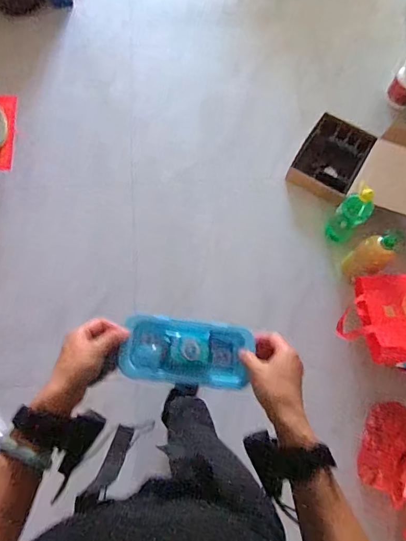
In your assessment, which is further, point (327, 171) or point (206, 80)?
point (206, 80)

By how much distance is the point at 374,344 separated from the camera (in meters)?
1.285

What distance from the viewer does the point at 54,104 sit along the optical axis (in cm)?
177.4

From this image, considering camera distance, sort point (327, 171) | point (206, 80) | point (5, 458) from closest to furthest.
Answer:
1. point (5, 458)
2. point (327, 171)
3. point (206, 80)

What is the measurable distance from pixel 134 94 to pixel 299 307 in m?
1.213

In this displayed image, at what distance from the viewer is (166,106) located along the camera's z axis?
1.835m

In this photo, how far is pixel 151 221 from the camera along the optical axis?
67.69 inches

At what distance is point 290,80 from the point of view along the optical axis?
6.162 feet

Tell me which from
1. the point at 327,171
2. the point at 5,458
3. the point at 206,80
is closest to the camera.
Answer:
the point at 5,458

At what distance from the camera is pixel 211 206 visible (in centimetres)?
175.0

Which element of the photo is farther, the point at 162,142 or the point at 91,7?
the point at 91,7

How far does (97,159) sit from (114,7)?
983mm

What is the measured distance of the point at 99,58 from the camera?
6.120 feet

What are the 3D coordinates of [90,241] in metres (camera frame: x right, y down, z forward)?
(-0.462, -0.120, 1.628)

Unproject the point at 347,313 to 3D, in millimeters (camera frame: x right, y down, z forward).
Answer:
(488, 143, 1392)

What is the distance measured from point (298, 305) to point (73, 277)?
2.926 feet

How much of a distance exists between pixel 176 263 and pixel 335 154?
0.815 metres

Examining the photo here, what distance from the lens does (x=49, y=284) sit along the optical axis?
1.549 meters

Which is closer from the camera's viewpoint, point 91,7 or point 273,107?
point 273,107

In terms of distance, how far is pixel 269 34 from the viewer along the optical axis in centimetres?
223.0

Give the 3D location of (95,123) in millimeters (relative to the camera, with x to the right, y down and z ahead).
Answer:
(-490, -669, 1791)

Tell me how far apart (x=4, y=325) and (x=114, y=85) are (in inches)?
46.42

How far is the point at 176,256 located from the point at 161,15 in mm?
1403
